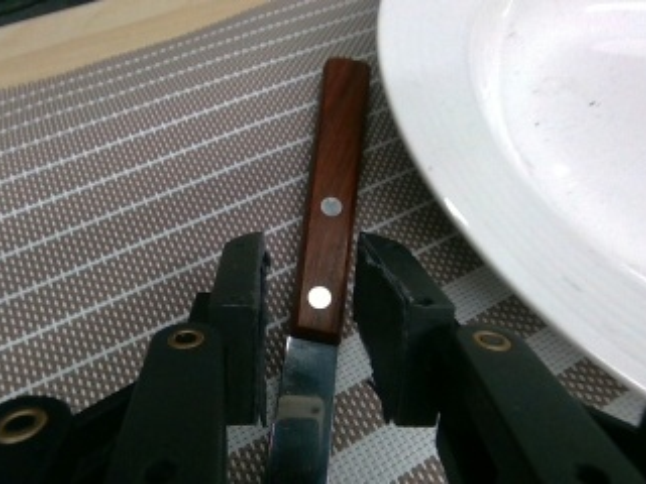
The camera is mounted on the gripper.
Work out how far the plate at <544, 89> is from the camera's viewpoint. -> 14.7 centimeters
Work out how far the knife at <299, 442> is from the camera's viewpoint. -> 8.5 centimeters
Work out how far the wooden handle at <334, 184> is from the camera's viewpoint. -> 12.6 centimeters
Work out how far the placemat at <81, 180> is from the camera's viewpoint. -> 13.4 centimeters
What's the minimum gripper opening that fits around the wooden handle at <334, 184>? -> 1.3 centimeters
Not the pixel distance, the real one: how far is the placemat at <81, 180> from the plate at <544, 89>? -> 15.5 centimeters
